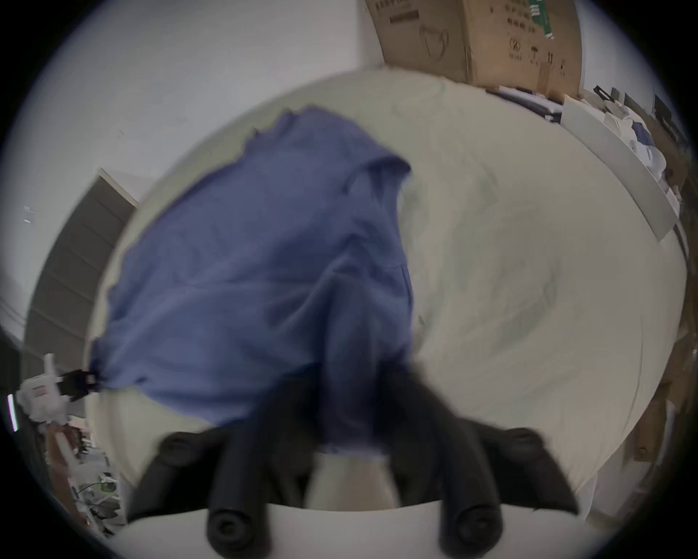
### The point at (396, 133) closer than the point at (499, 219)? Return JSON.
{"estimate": false}

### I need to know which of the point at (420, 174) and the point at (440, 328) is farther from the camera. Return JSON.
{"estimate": "point at (420, 174)"}

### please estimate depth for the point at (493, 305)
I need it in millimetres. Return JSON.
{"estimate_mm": 99}

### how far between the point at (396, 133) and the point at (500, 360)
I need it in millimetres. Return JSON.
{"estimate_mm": 237}

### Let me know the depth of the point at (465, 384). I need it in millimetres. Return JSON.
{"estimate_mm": 87}

